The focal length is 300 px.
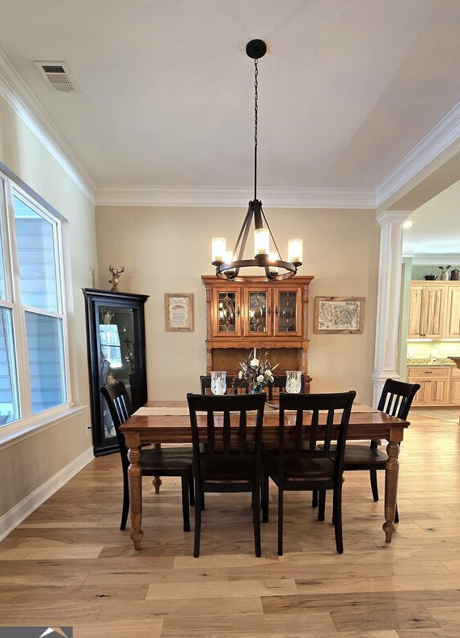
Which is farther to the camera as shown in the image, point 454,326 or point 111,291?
point 454,326

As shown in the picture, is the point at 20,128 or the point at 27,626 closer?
the point at 27,626

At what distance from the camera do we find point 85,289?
3031mm

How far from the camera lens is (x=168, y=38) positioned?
63.3 inches

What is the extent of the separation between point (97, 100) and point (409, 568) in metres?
3.62

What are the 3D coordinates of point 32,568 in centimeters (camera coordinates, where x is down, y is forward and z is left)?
(141, 176, 112)

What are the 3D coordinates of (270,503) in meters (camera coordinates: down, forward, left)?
(1.45, 2.47, -0.32)

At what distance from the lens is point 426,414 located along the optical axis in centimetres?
540

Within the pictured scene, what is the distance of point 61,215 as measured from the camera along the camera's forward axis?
8.97 feet

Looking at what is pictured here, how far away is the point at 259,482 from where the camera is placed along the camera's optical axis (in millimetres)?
1831

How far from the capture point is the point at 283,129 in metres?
2.47

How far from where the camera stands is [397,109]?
222cm

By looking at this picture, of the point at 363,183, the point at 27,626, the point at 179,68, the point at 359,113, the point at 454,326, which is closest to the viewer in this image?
the point at 27,626

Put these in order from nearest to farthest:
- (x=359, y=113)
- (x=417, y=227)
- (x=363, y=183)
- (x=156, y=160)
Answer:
(x=359, y=113) → (x=156, y=160) → (x=363, y=183) → (x=417, y=227)

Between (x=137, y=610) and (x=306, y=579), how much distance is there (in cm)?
89

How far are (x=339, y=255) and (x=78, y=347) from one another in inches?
127

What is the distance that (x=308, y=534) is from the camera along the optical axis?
6.86 ft

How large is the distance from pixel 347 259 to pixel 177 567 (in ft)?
11.4

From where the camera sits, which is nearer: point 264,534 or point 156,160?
point 264,534

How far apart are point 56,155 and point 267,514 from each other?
3.42m

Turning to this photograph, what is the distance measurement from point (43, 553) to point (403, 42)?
12.1ft

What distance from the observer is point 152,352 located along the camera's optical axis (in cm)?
376

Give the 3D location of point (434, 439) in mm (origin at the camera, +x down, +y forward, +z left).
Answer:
(1472, 3856, -2520)
